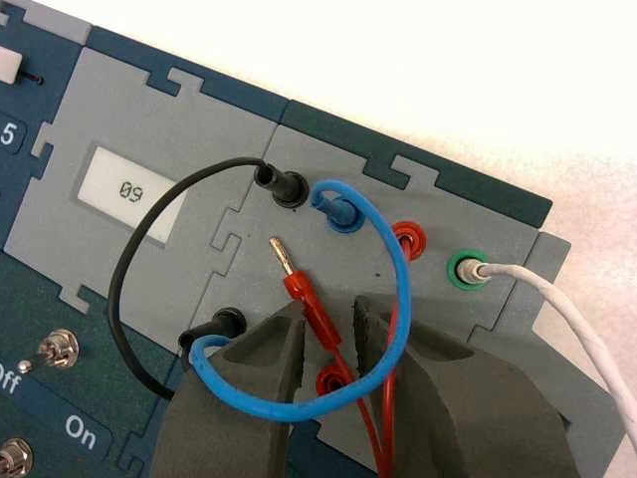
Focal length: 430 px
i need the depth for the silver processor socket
There isn't a silver processor socket in this view.

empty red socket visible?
yes

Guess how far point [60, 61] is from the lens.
0.183 metres

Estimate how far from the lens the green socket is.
0.139 metres

